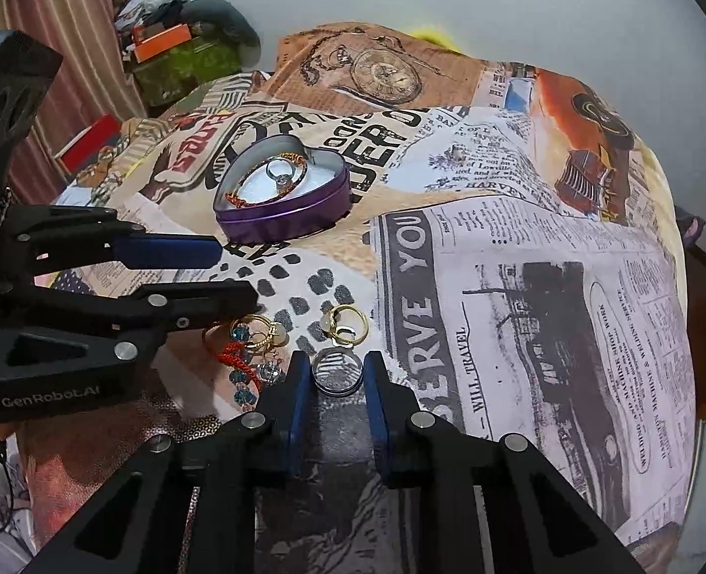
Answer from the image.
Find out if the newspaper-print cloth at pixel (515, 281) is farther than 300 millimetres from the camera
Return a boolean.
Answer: false
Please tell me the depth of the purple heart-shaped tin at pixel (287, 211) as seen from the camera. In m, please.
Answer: 0.197 metres
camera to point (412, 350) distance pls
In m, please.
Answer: 0.132 metres
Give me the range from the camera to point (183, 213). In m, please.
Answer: 0.242 metres
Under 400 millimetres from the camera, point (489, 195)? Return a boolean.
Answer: true
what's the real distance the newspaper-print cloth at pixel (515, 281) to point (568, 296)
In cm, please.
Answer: 4.3 centimetres
